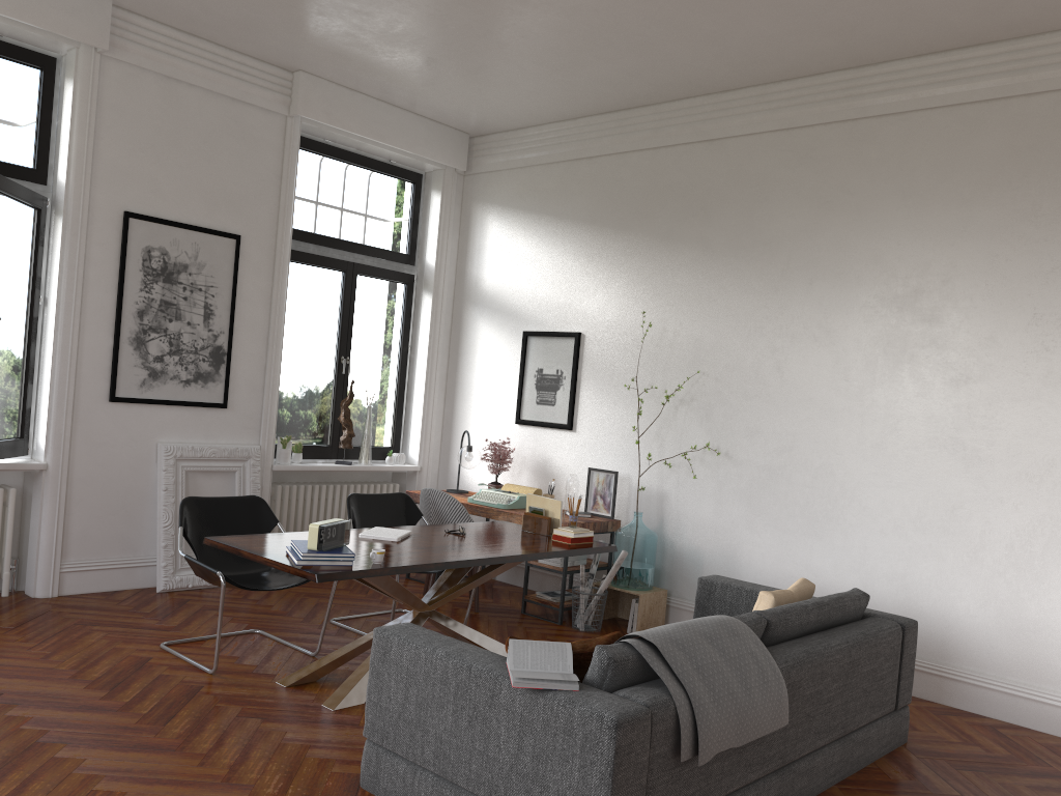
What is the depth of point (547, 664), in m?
3.154
